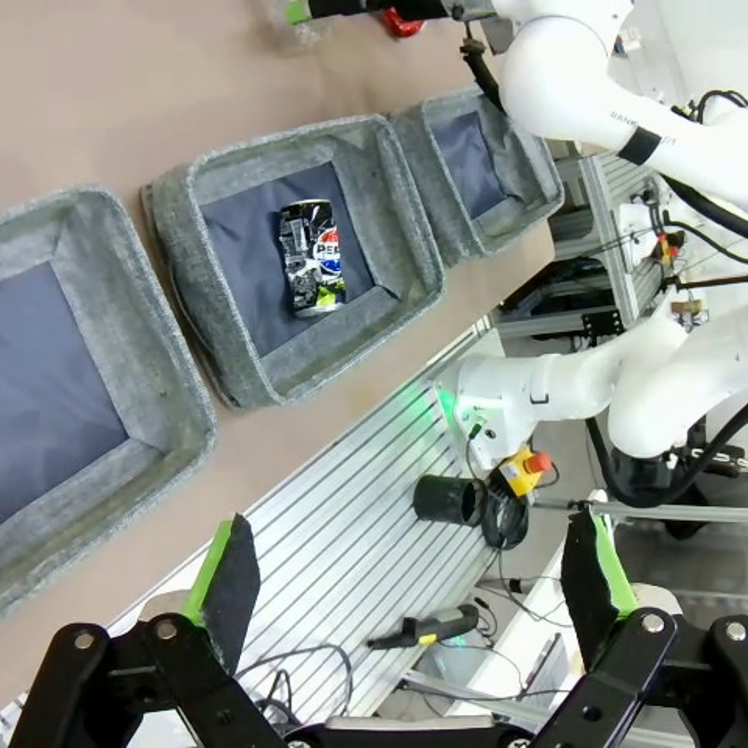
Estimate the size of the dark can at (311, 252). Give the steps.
Physical size ≈ 11.4 cm
Endpoints: (302, 201), (322, 314)
Apparent size = √((322 - 302)² + (314 - 201)²) = 115 px
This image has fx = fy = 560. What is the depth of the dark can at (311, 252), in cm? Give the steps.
Distance = focal length × physical size / apparent size = 560 × 11.4 / 115 = 55.5 cm
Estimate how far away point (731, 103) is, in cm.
136.0
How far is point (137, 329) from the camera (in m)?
0.418
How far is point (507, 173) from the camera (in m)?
0.867
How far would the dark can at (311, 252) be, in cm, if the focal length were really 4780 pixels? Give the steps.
Distance = focal length × physical size / apparent size = 4780 × 11.4 / 115 = 473.8 cm
